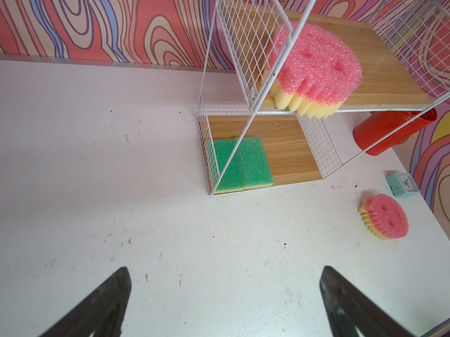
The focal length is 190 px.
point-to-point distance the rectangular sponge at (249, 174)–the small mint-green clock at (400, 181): 449 mm
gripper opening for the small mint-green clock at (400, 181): 65 mm
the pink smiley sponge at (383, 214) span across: 101 mm
